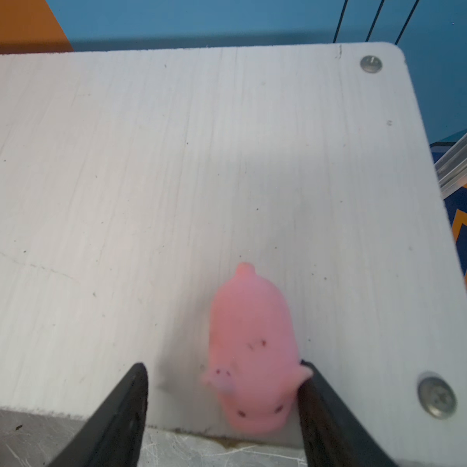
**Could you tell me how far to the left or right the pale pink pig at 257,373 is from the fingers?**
12 millimetres to the right.

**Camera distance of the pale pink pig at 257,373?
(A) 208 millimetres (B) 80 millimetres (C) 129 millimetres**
B

